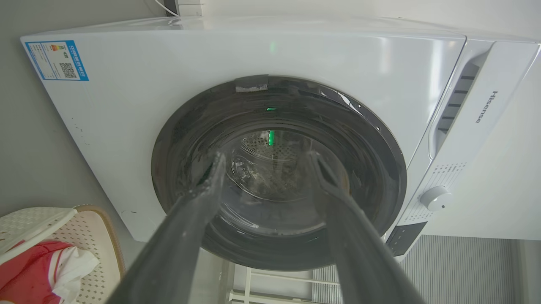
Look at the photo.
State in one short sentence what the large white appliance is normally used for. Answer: It is normally used for washing clothes.
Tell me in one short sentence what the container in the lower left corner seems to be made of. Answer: It seems to be made of plastic.
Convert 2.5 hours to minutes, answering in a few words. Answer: 150 minutes
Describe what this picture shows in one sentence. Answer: A two-fingered gripper points at the closed round door of a white front-loading washing machine, with a pale basket holding red and white fabric at the lower left.
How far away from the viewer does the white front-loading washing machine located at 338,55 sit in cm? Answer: 28.9 centimetres
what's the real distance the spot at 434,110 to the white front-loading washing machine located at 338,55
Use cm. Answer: 18.5 centimetres
